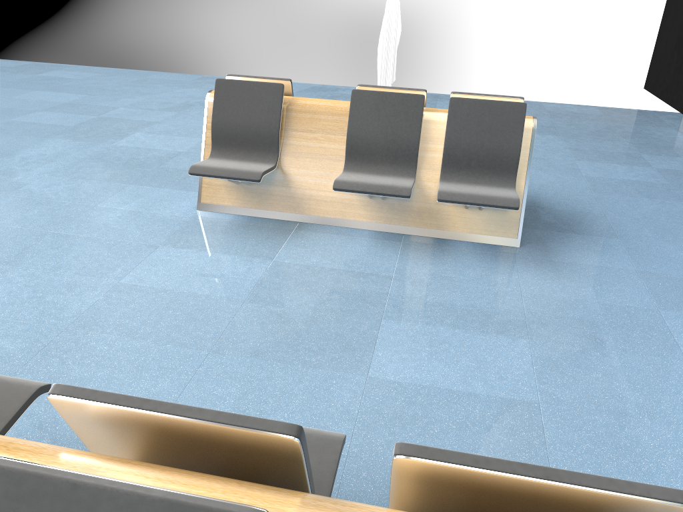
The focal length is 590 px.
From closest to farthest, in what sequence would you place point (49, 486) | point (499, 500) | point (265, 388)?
point (49, 486)
point (499, 500)
point (265, 388)

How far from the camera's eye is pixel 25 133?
5.91 meters

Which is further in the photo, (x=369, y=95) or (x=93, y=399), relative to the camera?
(x=369, y=95)

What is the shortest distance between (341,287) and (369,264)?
0.35 meters

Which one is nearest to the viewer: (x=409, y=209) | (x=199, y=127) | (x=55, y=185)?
(x=409, y=209)

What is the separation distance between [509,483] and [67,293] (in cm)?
278

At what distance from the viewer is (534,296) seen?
334cm

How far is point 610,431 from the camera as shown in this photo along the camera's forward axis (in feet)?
7.76

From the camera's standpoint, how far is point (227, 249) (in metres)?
3.73

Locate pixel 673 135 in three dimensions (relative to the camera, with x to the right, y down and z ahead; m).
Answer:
(3.95, -1.43, 7.02)

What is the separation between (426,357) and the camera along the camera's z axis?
2767 millimetres

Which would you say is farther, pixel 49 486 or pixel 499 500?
pixel 499 500

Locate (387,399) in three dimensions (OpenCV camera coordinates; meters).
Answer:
(0.20, 0.60, 2.49)

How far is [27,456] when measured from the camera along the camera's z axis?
42.9 inches

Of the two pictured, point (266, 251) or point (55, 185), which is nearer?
point (266, 251)

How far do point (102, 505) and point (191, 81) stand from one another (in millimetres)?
8679

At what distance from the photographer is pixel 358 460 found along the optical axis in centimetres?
217

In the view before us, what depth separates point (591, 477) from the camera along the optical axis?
96 cm

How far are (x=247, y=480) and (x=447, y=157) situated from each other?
120 inches

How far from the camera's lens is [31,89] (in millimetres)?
7826

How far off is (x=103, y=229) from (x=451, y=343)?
2433 mm

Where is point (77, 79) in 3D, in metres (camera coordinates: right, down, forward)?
(-3.86, -2.59, 8.64)

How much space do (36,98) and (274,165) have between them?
488 cm
